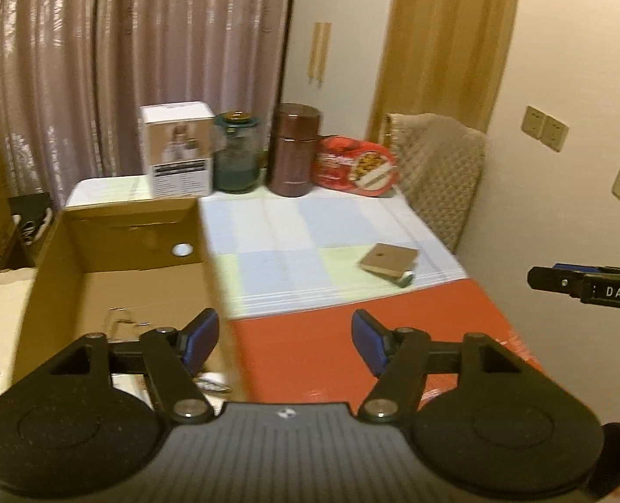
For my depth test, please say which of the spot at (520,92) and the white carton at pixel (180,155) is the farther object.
The spot at (520,92).
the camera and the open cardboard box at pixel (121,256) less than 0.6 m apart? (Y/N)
Y.
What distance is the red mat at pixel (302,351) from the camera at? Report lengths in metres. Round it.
~0.42 m.
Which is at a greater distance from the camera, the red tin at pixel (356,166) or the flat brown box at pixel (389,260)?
The red tin.
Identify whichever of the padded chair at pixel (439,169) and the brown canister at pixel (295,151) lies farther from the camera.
The padded chair.
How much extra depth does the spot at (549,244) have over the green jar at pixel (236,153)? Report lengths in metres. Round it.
~0.18 m.
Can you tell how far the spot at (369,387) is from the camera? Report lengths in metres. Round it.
~0.39 m.
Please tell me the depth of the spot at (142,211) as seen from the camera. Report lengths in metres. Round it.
~0.41 m.
